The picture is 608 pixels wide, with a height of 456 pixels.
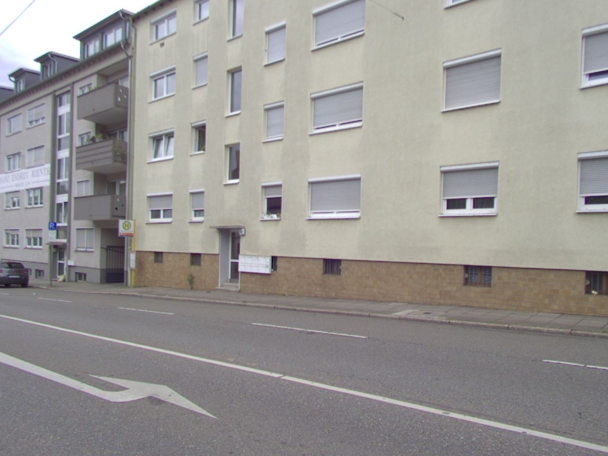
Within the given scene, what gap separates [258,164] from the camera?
18.0 meters

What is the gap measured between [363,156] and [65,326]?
31.4 feet

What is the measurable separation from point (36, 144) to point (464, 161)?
99.6 ft

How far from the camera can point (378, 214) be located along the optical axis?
14384 millimetres

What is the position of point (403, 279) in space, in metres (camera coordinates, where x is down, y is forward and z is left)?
(1.50, 13.78, -2.98)

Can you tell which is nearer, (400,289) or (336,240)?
(400,289)

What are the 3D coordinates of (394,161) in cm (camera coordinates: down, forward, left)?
(-195, 1410, -277)

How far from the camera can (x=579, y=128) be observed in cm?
1099

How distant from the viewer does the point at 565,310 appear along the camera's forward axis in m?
10.9

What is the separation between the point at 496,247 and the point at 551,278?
4.85 ft

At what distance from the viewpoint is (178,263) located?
21.1 m

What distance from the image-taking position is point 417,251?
13.5 metres

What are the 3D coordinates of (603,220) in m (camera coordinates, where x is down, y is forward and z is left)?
(-0.18, 10.54, -6.91)

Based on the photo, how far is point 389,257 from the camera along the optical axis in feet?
46.2

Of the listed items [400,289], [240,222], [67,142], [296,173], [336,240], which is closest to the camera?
[400,289]

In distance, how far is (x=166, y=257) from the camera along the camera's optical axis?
2171 centimetres

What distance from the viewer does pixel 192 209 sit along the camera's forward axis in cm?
2076

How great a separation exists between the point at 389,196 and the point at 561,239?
4.91 metres

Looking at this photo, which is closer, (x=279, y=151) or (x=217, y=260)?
(x=279, y=151)

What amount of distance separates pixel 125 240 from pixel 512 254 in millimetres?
21979

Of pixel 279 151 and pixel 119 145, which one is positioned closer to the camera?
pixel 279 151

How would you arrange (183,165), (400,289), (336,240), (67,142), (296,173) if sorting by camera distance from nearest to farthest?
1. (400,289)
2. (336,240)
3. (296,173)
4. (183,165)
5. (67,142)

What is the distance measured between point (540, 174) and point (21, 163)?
34641 mm
